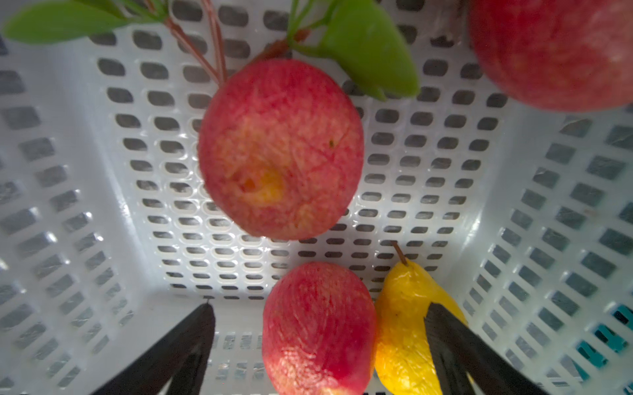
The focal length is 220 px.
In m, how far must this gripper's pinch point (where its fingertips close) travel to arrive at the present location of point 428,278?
0.067

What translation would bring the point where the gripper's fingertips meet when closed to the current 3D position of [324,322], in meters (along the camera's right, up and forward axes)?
(0.003, -0.002, 0.000)

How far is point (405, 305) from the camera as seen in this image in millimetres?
115

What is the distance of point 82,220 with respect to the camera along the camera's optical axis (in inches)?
3.85

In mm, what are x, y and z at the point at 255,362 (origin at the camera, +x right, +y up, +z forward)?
(-39, -98, 136)

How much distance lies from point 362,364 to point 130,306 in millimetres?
131

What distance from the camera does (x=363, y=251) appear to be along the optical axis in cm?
13.2

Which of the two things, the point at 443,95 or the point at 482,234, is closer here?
the point at 443,95

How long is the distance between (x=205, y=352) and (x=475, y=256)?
0.473ft

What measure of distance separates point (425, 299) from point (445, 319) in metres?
0.033

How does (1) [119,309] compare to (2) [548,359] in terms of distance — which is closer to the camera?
(2) [548,359]

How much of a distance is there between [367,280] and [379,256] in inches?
0.75

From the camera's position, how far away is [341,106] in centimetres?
5.8

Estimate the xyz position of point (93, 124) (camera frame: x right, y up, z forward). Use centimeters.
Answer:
(-9.4, 2.6, 9.2)

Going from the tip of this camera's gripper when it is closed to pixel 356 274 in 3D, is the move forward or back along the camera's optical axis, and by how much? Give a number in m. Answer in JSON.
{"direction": "forward", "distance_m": 0.046}

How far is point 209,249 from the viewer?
12.7 cm

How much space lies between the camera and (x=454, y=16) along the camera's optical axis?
8.1cm

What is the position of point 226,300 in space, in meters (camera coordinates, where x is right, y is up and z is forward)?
(-0.062, -0.069, 0.147)

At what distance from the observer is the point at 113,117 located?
9.2 cm

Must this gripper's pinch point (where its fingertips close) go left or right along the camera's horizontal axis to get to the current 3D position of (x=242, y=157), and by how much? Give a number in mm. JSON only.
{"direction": "left", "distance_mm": 17}

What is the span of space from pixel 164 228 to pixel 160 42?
83 millimetres

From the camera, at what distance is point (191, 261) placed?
0.131 m

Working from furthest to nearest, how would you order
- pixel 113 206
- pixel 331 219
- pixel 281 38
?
pixel 113 206
pixel 281 38
pixel 331 219

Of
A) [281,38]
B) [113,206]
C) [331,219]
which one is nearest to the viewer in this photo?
[331,219]

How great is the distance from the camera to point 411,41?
0.085m

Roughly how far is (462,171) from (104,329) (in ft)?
0.652

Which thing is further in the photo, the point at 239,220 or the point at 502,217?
the point at 502,217
